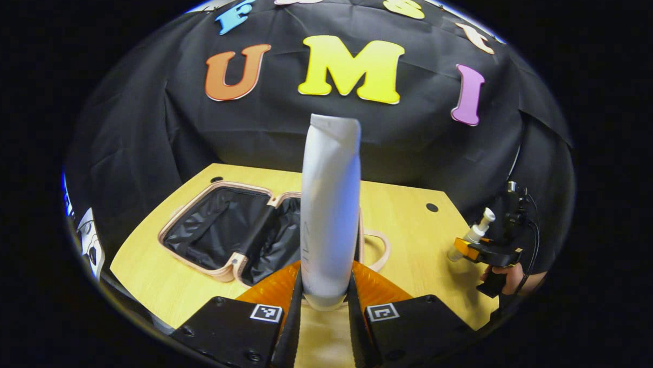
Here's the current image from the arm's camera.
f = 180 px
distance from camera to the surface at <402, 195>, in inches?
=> Roughly 23.1 in
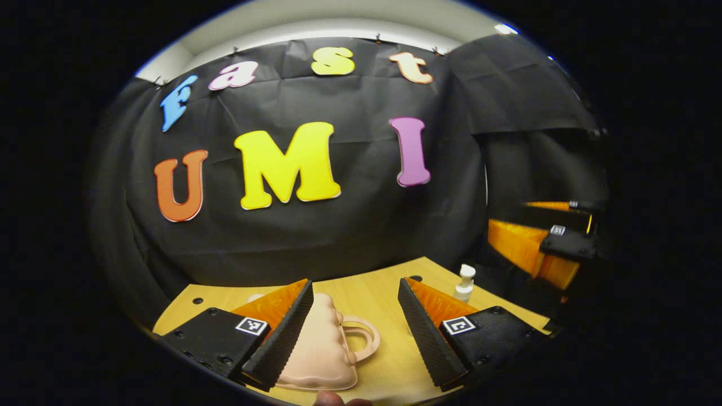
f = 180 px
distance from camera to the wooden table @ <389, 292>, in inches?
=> Roughly 18.4 in
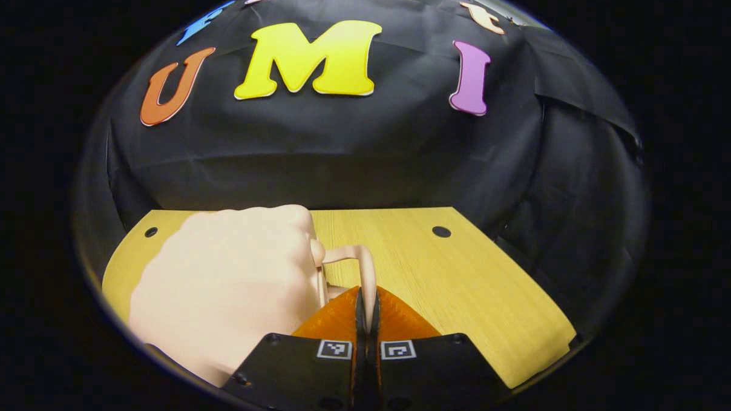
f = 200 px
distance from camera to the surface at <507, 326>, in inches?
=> Roughly 7.5 in
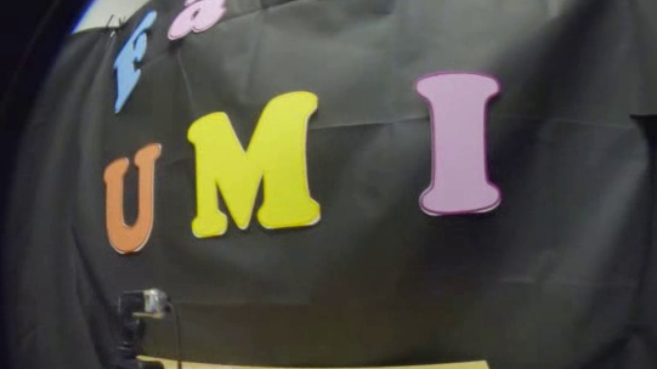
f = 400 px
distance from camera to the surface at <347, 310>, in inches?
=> Roughly 33.2 in
